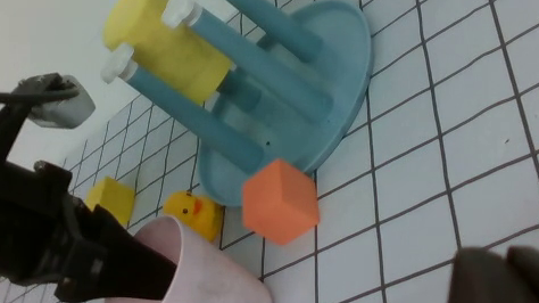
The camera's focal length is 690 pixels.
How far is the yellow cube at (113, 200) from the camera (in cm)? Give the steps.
Physical size ≈ 4.1 cm
Edge pixels: (91, 189), (132, 209)
Size in the image = sqrt((132 - 91)^2 + (209 - 189)^2) = 46 px
Distance from the camera = focal length * physical size / size in the image = 690 * 4.1 / 46 = 61.5 cm
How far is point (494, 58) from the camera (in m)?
0.408
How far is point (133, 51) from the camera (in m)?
0.435
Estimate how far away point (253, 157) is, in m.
0.495
